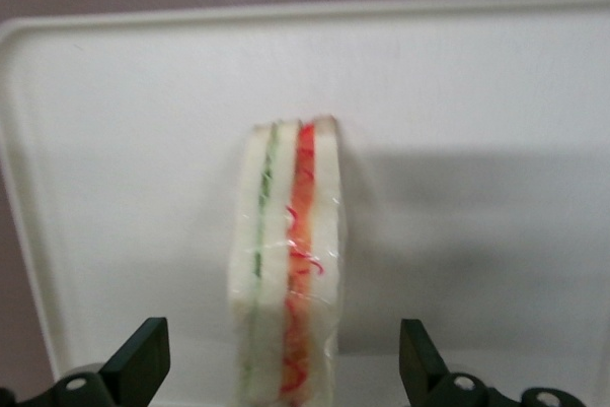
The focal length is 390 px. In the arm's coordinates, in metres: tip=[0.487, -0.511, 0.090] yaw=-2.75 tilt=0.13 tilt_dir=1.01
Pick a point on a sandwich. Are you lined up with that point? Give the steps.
Sandwich: pixel (290, 274)
Where the gripper would land: (289, 318)
Gap right in the picture ~ 0.000 m
Gap up in the picture ~ 0.018 m
Picture right, in the arm's axes = (cos(yaw), sin(yaw)) = (cos(-2.75), sin(-2.75)) = (-0.924, -0.382)
Picture up, in the arm's axes = (-sin(yaw), cos(yaw)) = (0.382, -0.924)
Move = gap right * picture right + gap up * picture up = 0.000 * (-0.924, -0.382) + 0.018 * (0.382, -0.924) = (0.007, -0.017) m
Goal = tip + move = (0.487, -0.511) + (0.007, -0.017) = (0.494, -0.528) m
Distance to move = sqrt(0.007**2 + (-0.017)**2) = 0.018 m
Lined up (within 0.02 m)? 0.018 < 0.02, so yes
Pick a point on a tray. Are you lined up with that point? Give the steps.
Tray: pixel (477, 102)
Where the gripper would land: (289, 318)
Gap right in the picture ~ 0.092 m
Gap up in the picture ~ 0.090 m
Picture right, in the arm's axes = (cos(yaw), sin(yaw)) = (cos(-2.75), sin(-2.75)) = (-0.924, -0.382)
Picture up, in the arm's axes = (-sin(yaw), cos(yaw)) = (0.382, -0.924)
Move = gap right * picture right + gap up * picture up = 0.092 * (-0.924, -0.382) + 0.090 * (0.382, -0.924) = (-0.051, -0.118) m
Goal = tip + move = (0.487, -0.511) + (-0.051, -0.118) = (0.436, -0.629) m
Distance to move = sqrt((-0.051)**2 + (-0.118)**2) = 0.129 m
Lined up (within 0.02 m)? 0.129 >= 0.02, so no
